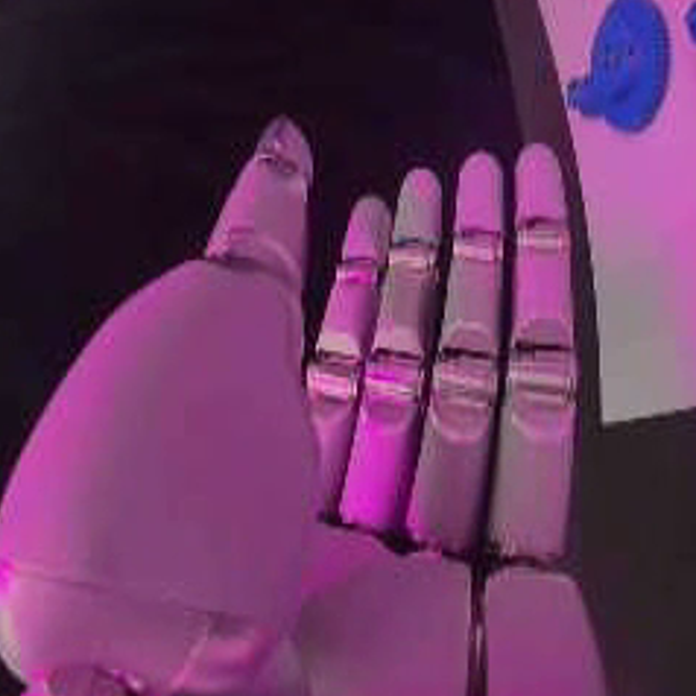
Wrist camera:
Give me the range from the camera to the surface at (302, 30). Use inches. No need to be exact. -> Around 30 inches.
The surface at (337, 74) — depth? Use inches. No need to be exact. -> Maybe 29 inches.
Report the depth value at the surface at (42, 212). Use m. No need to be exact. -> Its depth is about 0.74 meters.
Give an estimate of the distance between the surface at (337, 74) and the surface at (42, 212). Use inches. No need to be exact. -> roughly 29 inches
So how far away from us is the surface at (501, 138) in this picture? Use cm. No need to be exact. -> It's 69 centimeters away.
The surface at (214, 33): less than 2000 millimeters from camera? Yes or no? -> Yes.
